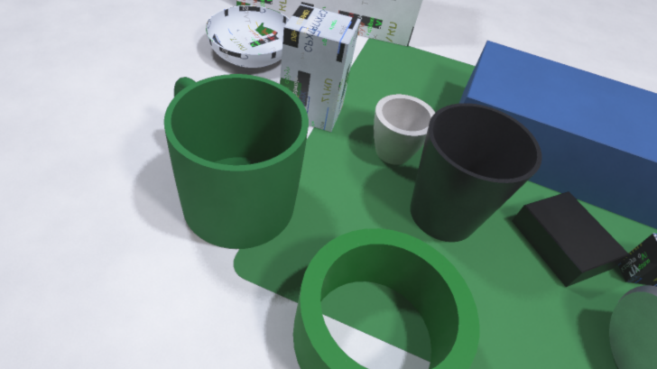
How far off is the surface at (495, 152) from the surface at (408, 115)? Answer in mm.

83 mm

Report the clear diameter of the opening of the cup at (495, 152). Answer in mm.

67 mm

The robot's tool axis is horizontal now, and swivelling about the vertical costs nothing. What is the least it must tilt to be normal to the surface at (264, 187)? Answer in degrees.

1°

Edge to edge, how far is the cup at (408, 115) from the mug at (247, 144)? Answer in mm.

75 mm

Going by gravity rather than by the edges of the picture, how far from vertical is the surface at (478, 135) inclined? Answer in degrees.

7°

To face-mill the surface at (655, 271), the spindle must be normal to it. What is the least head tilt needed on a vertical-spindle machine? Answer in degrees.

90°

